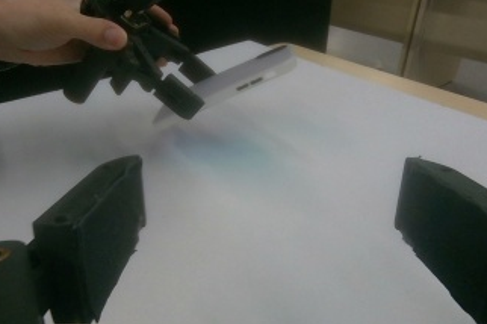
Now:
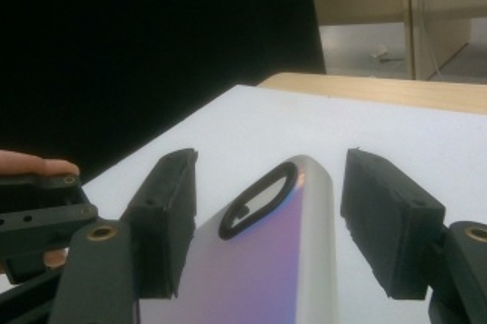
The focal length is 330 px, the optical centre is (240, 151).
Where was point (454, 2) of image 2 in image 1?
[450, 38]
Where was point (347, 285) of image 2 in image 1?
[303, 166]
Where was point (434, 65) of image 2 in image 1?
hidden
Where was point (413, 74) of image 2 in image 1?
hidden
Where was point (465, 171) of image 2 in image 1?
[400, 128]
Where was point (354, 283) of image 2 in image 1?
[308, 166]
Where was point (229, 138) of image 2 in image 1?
hidden
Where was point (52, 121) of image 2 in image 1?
hidden
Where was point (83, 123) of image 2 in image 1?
hidden
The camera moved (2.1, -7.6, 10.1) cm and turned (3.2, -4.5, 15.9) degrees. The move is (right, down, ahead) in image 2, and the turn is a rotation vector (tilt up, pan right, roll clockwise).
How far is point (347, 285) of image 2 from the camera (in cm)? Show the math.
Match in image 1: (303, 166)
Lens distortion: small
With the camera's turn undone = (303, 166) rotated by (-3.2, 4.5, -15.9) degrees = (335, 163)
Shift in y = 163 − 285 = -122 px
Pixels from centre = 163 − 151 = 12 px
Depth = (focal length × move down − pixels from centre × move ahead) / shift = (330 × (-7.6) − 12 × 10.1) / (-122) = (-2508 − 121.2) / (-122) = -2629.2 / (-122) = 21.6 cm
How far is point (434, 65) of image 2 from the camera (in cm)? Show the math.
Match in image 1: hidden, so can't triangulate
Estimated depth ≈ 162.8 cm
